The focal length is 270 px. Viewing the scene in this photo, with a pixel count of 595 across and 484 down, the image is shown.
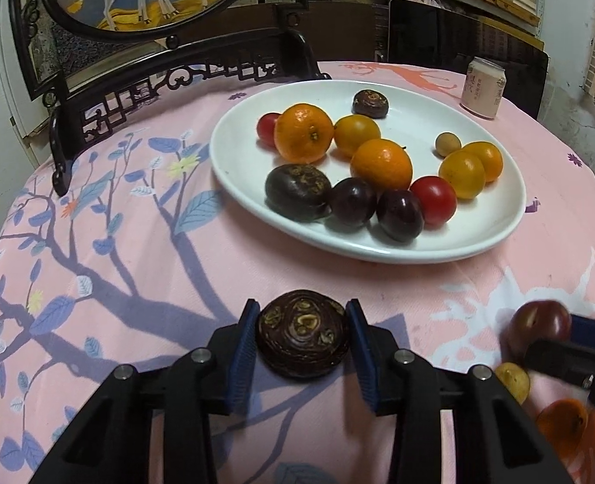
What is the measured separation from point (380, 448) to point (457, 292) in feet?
0.316

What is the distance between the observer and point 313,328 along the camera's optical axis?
103mm

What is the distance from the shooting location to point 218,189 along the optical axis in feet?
0.615

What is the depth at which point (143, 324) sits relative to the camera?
127 mm

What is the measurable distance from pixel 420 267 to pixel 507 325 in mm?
69

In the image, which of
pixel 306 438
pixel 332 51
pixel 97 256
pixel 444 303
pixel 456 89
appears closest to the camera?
pixel 306 438

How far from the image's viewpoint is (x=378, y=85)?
0.267 meters

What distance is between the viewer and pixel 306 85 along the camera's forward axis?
262mm

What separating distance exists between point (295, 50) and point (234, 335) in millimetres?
390

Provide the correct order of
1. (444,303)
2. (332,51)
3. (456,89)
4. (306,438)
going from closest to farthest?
(306,438) < (444,303) < (456,89) < (332,51)

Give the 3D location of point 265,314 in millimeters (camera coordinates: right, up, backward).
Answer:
(-13, -31, -111)

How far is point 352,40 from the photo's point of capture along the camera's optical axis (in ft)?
2.710

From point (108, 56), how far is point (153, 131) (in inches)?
39.93

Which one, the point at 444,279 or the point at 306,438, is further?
the point at 444,279

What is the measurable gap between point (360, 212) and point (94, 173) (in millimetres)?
284

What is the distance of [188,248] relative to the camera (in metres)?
0.157

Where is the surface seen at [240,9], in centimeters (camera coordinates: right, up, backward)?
(-22.4, 88.5, -71.7)

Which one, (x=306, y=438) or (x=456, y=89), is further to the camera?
(x=456, y=89)

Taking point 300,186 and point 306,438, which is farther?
point 300,186

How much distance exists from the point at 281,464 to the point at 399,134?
0.910 ft

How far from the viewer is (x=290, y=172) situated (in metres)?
0.150

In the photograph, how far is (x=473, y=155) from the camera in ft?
0.518

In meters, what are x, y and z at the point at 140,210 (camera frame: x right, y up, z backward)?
(-0.123, 0.024, -0.184)
